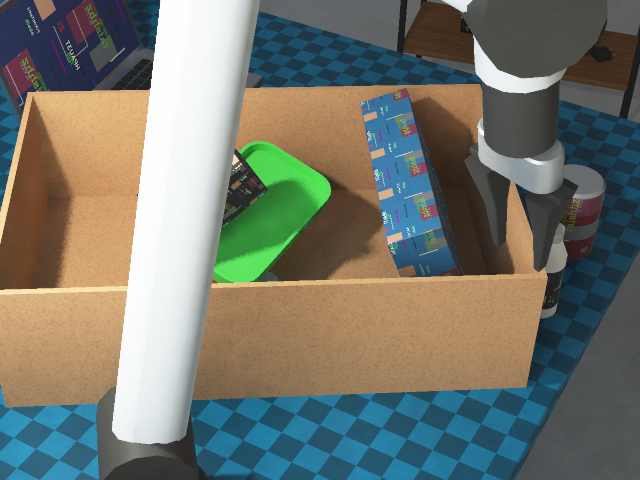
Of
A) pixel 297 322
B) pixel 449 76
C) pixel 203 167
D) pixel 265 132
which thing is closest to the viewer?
pixel 203 167

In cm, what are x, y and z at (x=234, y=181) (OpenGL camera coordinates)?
(-9.7, 6.7, -131.1)

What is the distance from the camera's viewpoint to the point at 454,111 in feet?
5.15

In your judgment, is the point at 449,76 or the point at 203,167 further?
the point at 449,76

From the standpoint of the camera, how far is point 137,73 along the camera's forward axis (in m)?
1.85

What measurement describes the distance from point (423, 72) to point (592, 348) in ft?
3.07

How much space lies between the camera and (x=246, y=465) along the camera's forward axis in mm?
1249

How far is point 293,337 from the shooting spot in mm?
1271

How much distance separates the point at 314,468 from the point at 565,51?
0.60 meters

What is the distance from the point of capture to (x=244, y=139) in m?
1.57

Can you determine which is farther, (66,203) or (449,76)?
(449,76)

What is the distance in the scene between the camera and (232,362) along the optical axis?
1.29 metres

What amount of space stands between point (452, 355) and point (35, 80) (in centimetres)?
76.8

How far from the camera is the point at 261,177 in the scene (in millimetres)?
1481

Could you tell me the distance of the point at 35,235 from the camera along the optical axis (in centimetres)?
149.2

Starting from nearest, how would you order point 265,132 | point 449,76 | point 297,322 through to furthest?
point 297,322 < point 265,132 < point 449,76

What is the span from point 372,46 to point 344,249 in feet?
1.82

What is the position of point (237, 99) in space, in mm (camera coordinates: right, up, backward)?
(-62, 106, -870)

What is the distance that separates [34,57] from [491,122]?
0.96 m

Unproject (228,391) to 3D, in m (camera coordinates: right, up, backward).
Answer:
(-0.105, -0.173, -1.317)

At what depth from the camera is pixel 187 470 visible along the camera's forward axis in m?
1.08

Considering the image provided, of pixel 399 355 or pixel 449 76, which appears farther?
pixel 449 76

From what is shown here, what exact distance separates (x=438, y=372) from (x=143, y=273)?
1.568 feet
